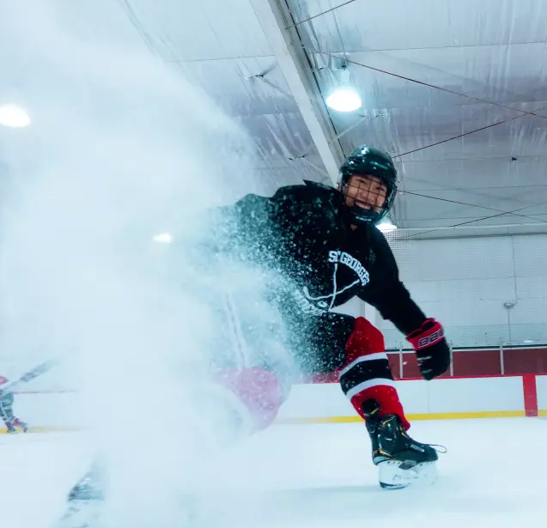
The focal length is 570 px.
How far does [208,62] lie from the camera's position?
204 inches

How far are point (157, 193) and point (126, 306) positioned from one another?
85cm

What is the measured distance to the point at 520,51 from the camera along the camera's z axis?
4956mm

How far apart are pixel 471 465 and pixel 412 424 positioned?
314 centimetres

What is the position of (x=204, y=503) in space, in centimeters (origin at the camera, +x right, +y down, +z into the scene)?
(-15, 53, 128)

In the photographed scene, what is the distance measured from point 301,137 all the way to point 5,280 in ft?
15.0

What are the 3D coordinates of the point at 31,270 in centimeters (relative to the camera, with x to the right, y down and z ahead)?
(-79, 2, 189)

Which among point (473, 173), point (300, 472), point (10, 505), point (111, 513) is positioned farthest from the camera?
point (473, 173)

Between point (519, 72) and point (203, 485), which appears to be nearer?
point (203, 485)

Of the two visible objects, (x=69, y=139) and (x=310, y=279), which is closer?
(x=310, y=279)

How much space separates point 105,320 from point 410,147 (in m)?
5.87

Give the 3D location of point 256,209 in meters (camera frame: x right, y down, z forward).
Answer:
(-0.05, -0.15, 1.60)

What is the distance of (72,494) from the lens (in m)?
1.16

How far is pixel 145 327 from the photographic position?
1.47 metres

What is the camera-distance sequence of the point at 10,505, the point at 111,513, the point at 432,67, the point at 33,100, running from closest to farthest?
the point at 111,513 → the point at 10,505 → the point at 33,100 → the point at 432,67

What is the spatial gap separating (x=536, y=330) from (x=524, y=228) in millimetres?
1873

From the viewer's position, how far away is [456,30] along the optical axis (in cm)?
465

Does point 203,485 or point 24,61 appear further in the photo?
point 24,61

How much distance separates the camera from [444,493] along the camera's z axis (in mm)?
1507

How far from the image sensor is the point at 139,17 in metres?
4.49

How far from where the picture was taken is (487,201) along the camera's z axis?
874 centimetres

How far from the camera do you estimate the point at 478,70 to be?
5236mm

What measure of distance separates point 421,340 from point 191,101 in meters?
4.45
